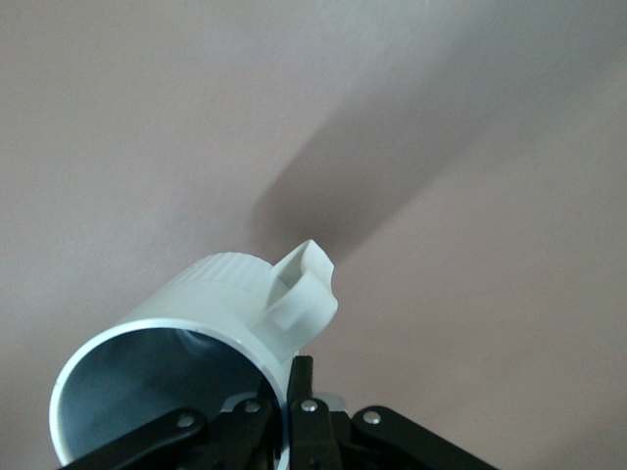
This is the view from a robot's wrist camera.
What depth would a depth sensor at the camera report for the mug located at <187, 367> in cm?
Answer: 20.6 cm.
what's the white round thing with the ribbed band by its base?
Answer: a white mug
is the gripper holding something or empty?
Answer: holding something
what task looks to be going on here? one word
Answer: lifting
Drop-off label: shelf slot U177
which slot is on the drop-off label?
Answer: U177
